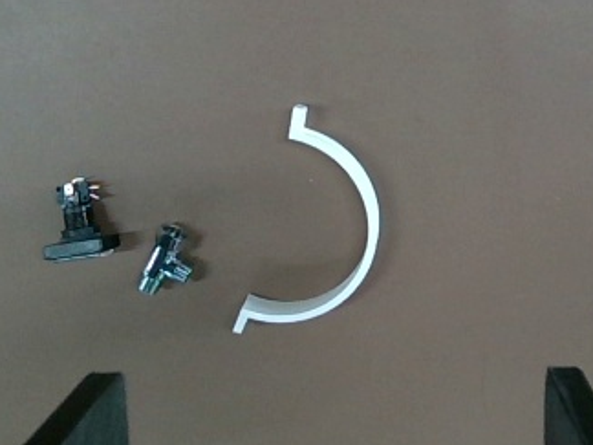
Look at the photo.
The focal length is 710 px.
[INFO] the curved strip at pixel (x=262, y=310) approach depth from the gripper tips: 41.1 centimetres.
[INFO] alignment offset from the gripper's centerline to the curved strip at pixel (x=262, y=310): Left by 9.1 centimetres / down by 13.3 centimetres.
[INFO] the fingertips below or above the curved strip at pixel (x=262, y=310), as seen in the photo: Below.
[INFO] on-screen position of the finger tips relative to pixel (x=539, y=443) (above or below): Above.
